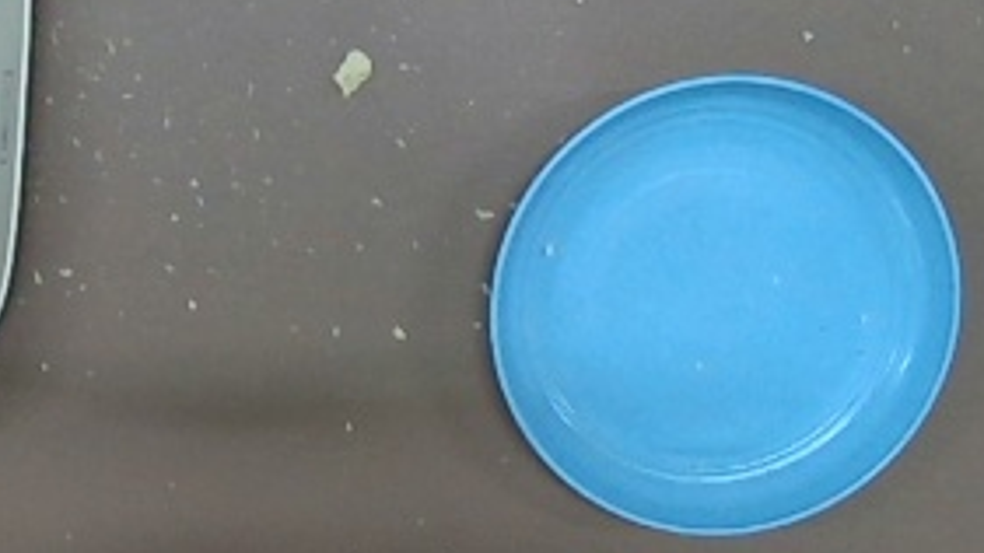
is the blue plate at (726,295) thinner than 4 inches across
No
